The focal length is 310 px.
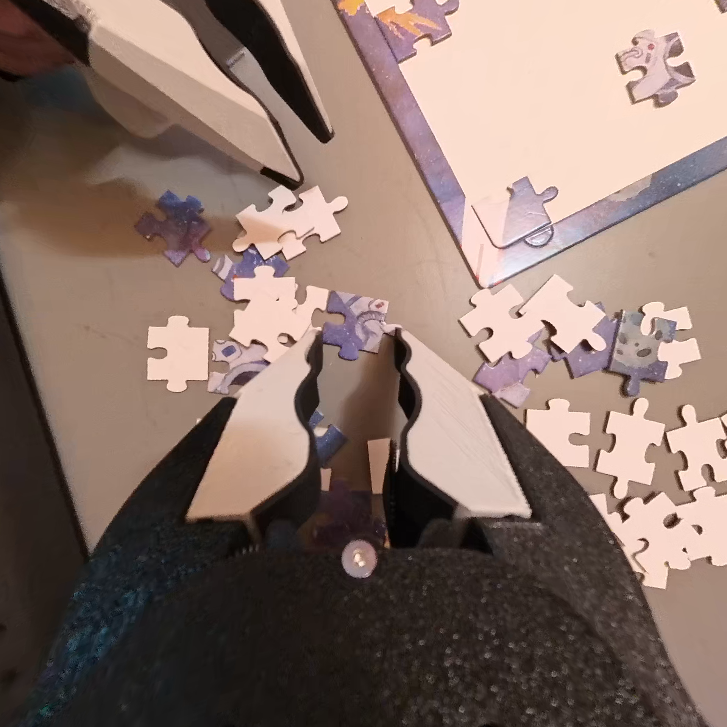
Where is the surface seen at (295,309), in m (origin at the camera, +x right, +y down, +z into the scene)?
(-0.035, -0.028, 0.157)

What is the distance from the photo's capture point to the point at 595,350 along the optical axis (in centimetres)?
15.4

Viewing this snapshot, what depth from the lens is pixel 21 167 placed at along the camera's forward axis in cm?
16.0

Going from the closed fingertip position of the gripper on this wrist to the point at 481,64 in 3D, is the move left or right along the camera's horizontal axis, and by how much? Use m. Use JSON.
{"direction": "right", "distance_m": 0.062}

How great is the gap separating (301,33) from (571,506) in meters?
0.236

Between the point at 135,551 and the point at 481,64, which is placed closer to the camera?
the point at 135,551

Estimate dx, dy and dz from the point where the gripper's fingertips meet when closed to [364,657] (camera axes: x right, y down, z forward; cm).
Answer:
(0.1, 5.5, -11.1)

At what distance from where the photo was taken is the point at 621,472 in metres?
0.152

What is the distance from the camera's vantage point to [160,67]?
0.280 ft

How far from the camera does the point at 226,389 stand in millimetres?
157

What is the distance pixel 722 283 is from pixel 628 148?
0.270ft

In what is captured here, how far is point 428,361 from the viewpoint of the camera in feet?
0.356

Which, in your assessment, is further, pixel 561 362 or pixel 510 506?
pixel 561 362

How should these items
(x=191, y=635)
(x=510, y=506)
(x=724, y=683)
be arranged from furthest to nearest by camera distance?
1. (x=724, y=683)
2. (x=510, y=506)
3. (x=191, y=635)

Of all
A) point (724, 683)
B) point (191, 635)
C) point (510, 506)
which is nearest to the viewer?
point (191, 635)

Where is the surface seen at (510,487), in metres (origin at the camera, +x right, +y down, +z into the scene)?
(0.032, 0.027, 0.067)

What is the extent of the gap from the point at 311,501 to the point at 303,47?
217mm

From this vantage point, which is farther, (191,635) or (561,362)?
(561,362)

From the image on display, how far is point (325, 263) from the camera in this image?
15.8cm

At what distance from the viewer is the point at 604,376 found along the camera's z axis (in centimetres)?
15.5

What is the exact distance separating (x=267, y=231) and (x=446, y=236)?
92 mm

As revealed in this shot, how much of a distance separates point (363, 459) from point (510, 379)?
8.4cm

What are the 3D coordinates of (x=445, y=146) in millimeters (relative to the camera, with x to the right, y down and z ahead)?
(42, -111, 157)

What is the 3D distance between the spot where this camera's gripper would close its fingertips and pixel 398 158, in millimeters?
93

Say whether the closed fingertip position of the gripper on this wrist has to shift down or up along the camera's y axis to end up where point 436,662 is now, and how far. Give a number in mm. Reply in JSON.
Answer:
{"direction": "down", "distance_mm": 55}

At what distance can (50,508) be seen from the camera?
0.483ft

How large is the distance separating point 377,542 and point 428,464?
0.104 m
